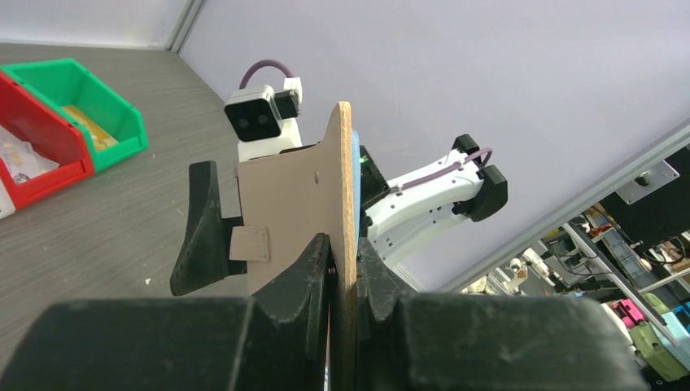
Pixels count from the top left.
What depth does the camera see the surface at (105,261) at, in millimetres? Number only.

495

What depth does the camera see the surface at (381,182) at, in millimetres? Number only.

374

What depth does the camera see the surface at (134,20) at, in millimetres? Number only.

829

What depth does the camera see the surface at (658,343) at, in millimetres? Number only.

3485

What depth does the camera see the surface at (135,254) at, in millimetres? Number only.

530

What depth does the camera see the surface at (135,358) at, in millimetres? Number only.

31

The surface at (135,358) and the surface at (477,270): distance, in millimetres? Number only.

953

